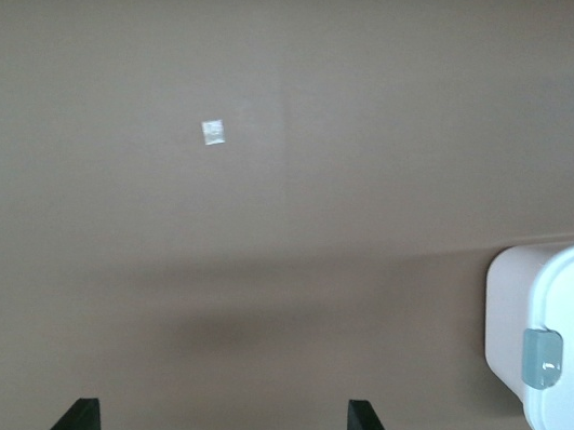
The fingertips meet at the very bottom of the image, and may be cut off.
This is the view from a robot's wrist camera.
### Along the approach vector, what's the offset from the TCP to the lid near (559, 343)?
Looks like 27.5 cm.

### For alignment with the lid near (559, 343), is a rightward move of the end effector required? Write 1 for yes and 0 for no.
1

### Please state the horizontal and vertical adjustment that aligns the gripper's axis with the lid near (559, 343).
You'd move 33.8 cm right and 6.0 cm down.

